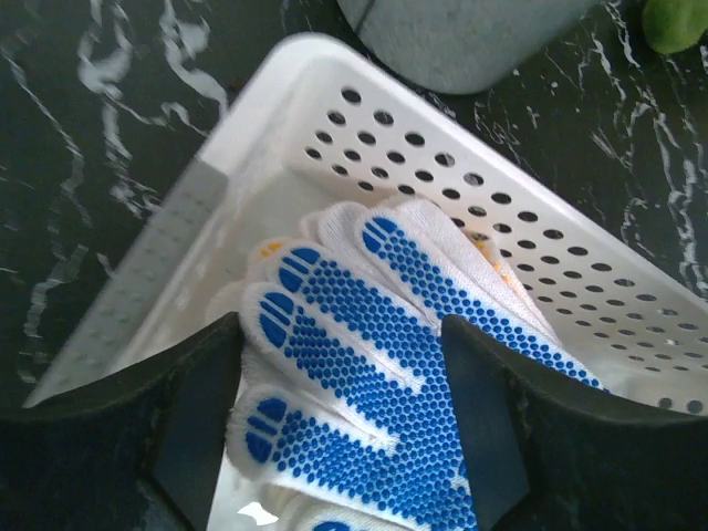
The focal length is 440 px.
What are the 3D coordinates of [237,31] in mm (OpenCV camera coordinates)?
(-58, -127, 229)

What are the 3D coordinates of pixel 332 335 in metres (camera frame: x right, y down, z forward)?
(-0.005, 0.025, 0.165)

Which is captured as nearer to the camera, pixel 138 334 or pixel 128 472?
pixel 128 472

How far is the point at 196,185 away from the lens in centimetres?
12.2

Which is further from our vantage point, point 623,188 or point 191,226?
point 623,188

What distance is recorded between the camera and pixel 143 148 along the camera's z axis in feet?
0.656

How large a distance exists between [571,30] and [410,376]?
31.5cm

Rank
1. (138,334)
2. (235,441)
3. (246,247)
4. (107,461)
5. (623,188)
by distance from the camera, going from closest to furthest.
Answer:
(107,461) < (138,334) < (235,441) < (246,247) < (623,188)

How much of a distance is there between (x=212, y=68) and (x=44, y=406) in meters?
0.196

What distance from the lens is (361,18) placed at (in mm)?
248

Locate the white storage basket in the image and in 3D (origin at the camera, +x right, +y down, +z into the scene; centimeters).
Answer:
[443, 145], at (3.7, -4.7, 16.4)

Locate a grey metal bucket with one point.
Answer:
(465, 33)

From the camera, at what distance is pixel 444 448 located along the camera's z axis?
179 millimetres

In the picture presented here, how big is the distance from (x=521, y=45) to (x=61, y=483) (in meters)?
0.277

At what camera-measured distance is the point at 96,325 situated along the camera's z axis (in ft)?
0.357

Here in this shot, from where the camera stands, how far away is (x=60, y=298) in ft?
0.580

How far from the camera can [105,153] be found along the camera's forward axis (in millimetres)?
194

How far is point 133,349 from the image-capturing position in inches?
4.65

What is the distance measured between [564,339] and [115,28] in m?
0.298
